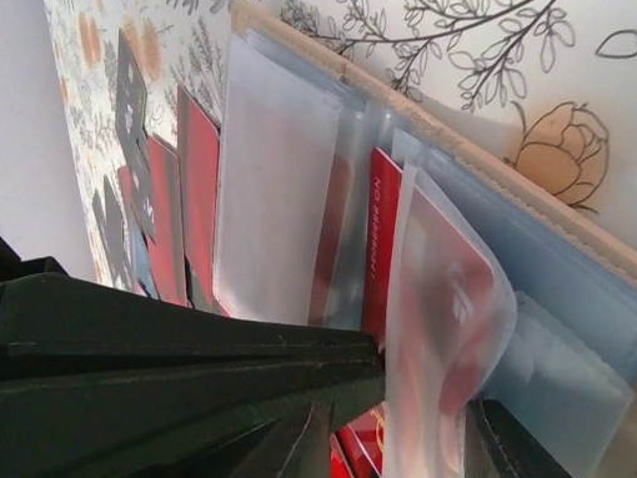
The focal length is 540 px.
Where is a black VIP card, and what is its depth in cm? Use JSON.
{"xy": [131, 92], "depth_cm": 31.5}
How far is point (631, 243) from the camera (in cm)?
8.2
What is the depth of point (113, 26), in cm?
32.5
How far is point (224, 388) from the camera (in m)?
0.109
